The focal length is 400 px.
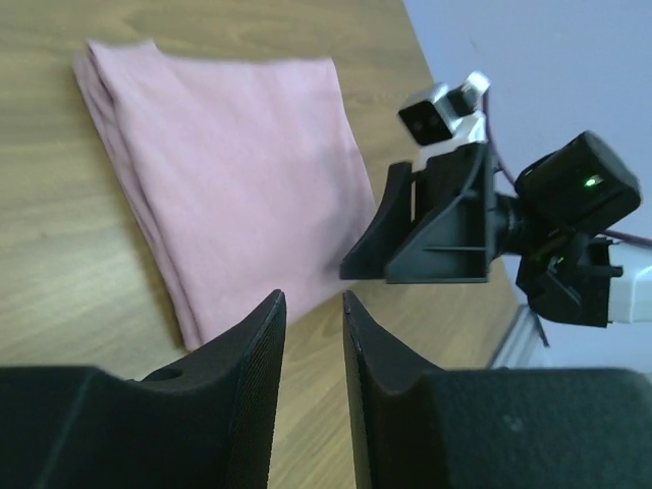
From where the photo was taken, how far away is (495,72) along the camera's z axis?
671mm

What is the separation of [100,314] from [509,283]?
67.9 cm

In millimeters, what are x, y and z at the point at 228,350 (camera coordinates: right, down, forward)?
(-22, 23, 90)

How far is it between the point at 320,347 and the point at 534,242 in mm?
211

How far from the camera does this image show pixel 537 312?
0.350 metres

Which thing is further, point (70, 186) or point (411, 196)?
point (411, 196)

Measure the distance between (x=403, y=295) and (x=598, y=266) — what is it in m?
0.195

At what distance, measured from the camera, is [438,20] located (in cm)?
70.1

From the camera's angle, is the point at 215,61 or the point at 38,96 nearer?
the point at 38,96

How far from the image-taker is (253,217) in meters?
0.323

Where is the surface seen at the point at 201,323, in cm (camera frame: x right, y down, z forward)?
(-8.3, 4.8, 26.0)

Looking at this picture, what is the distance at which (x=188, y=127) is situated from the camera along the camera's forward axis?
0.962 ft

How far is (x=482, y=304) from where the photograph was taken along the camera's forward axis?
2.016 feet

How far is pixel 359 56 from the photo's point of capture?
526 millimetres

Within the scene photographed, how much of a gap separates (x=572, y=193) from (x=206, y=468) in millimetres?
332

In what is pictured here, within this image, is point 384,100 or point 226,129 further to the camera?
point 384,100

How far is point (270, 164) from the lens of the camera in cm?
35.0
